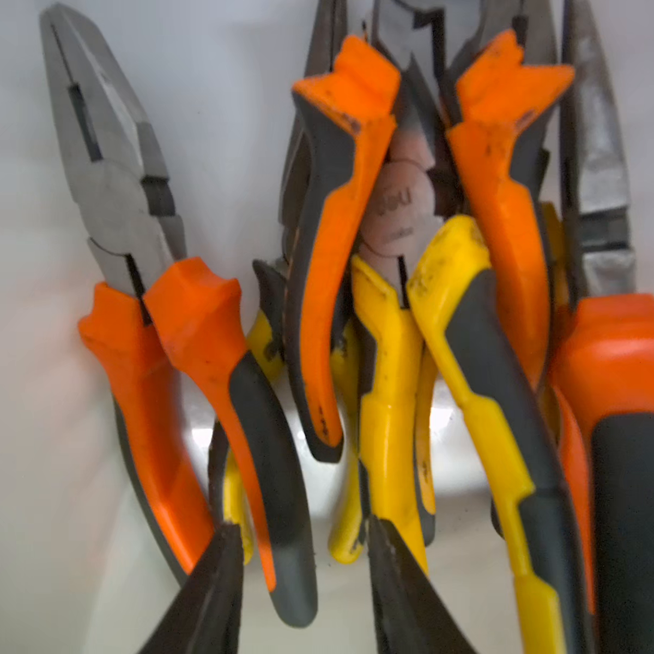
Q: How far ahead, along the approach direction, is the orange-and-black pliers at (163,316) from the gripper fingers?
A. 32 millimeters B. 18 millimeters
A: B. 18 millimeters
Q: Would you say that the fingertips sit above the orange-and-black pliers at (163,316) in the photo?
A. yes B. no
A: B. no
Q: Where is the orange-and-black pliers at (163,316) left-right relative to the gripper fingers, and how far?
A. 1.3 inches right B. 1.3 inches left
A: B. 1.3 inches left
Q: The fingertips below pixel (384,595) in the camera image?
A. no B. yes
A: A. no
